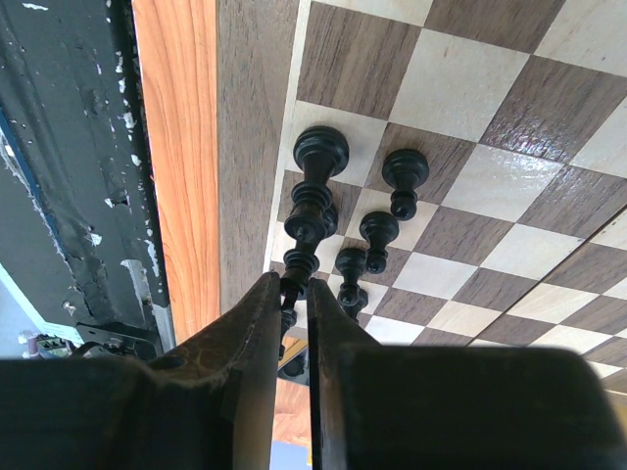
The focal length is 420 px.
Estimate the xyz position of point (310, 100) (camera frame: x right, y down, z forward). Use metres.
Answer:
(-0.001, -0.042, 0.131)

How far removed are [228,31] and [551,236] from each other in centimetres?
13.7

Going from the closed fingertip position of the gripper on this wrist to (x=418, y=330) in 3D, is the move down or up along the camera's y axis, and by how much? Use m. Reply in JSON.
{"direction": "down", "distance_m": 0.036}

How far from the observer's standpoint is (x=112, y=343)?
37.9 centimetres

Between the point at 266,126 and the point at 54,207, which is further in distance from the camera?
the point at 54,207

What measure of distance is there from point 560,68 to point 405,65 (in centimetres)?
4.1

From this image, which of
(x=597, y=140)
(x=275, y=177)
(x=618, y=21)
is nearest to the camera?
(x=618, y=21)

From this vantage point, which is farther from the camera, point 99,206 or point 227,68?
point 99,206

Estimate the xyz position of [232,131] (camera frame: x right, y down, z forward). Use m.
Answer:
(-0.028, -0.036, 0.146)

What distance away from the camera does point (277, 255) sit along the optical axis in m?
0.200

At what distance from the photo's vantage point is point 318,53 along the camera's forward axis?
0.119 meters

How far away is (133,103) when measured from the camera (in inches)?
7.07

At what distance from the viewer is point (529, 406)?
3.1 cm

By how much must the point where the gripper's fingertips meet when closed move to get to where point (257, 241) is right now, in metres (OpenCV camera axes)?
(-0.019, -0.014, 0.044)

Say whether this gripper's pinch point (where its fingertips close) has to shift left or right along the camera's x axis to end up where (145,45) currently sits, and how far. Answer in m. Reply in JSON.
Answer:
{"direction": "left", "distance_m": 0.054}

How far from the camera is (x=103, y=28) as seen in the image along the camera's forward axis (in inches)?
5.87

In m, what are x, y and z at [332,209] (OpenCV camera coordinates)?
(0.007, -0.010, 0.161)

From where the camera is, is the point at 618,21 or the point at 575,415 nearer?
the point at 575,415

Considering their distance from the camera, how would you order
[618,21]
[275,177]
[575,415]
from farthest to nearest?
[275,177]
[618,21]
[575,415]

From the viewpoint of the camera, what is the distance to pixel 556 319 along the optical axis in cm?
20.6

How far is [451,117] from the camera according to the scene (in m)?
0.128

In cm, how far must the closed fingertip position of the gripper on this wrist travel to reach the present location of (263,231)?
4.5

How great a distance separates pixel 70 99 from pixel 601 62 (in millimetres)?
192

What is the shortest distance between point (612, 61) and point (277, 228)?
0.128 m

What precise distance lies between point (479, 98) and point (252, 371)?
3.88 inches

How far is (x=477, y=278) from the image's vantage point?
19.0 cm

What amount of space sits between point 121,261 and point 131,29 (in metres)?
0.168
